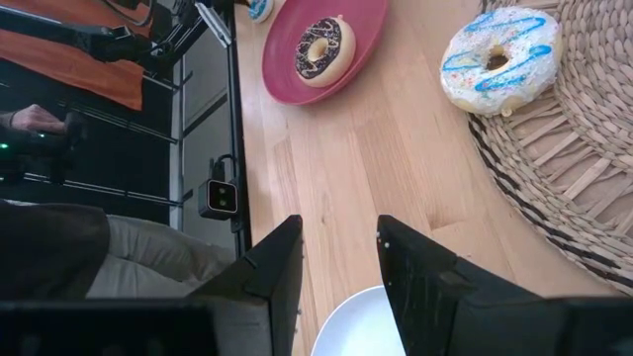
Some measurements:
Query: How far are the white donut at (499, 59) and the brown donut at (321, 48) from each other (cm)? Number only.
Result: 20.2
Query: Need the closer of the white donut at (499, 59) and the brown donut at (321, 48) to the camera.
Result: white donut
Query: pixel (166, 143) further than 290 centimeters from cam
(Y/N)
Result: N
